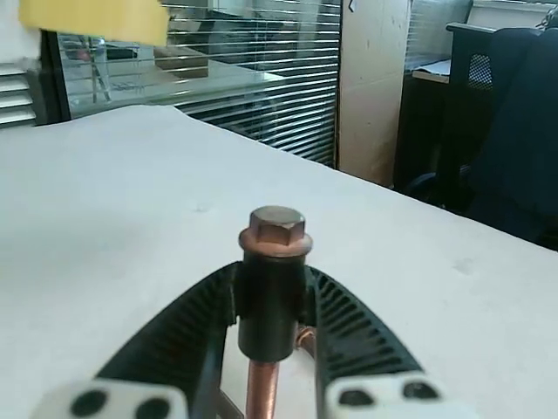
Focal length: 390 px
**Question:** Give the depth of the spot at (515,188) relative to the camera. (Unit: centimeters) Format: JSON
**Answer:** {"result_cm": 58.3}

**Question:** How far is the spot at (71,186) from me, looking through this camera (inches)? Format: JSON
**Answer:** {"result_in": 17.5}

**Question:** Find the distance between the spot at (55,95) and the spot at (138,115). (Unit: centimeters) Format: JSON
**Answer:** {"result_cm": 13.1}

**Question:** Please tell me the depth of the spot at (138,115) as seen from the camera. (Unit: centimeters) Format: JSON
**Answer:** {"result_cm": 69.9}

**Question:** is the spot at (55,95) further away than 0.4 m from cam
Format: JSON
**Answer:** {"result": true}

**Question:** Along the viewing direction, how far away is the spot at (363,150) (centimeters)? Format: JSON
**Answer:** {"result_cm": 155.2}

